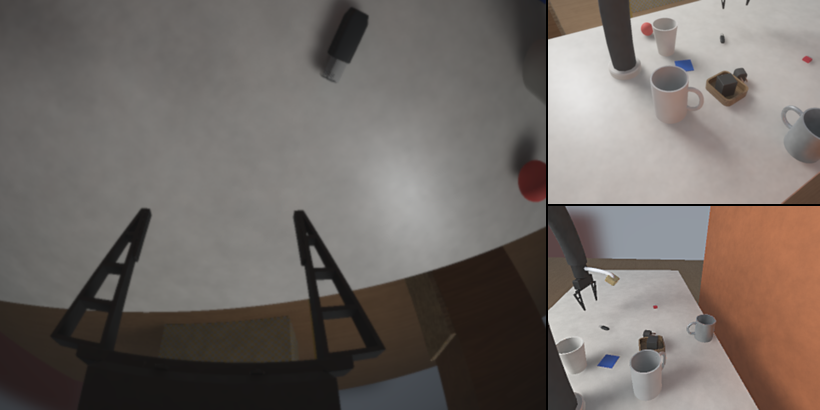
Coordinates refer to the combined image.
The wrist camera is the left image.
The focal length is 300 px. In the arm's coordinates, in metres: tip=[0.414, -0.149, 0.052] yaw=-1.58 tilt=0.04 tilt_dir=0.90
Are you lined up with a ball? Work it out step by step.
Ball: pixel (535, 180)
Where the gripper would land: (229, 152)
Error right in the picture ≈ 0.293 m
Error up in the picture ≈ 0.004 m
Picture right, in the arm's axes = (cos(yaw), sin(yaw)) = (cos(-1.58), sin(-1.58)) = (-0.009, -1.000)
Picture up, in the arm's axes = (-sin(yaw), cos(yaw)) = (1.000, -0.009)
Move = error right × picture right + error up × picture up = 0.293 × (-0.009, -1.000) + 0.004 × (1.000, -0.009) = (0.001, -0.293) m
Target = tip + move = (0.414, -0.149) + (0.001, -0.293) = (0.415, -0.442) m
Distance to move = √(0.001² + (-0.293)²) = 0.293 m
Lined up (within 0.02 m)? 0.293 ≥ 0.02, so no
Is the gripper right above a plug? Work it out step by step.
Plug: pixel (345, 44)
Where the gripper would land: (229, 152)
Error right in the picture ≈ 0.071 m
Error up in the picture ≈ 0.086 m
Picture right, in the arm's axes = (cos(yaw), sin(yaw)) = (cos(-1.58), sin(-1.58)) = (-0.009, -1.000)
Picture up, in the arm's axes = (-sin(yaw), cos(yaw)) = (1.000, -0.009)
Move = error right × picture right + error up × picture up = 0.071 × (-0.009, -1.000) + 0.086 × (1.000, -0.009) = (0.085, -0.072) m
Target = tip + move = (0.414, -0.149) + (0.085, -0.072) = (0.499, -0.221) m
Distance to move = √(0.085² + (-0.072)²) = 0.111 m
Lined up (within 0.02 m)? 0.111 ≥ 0.02, so no
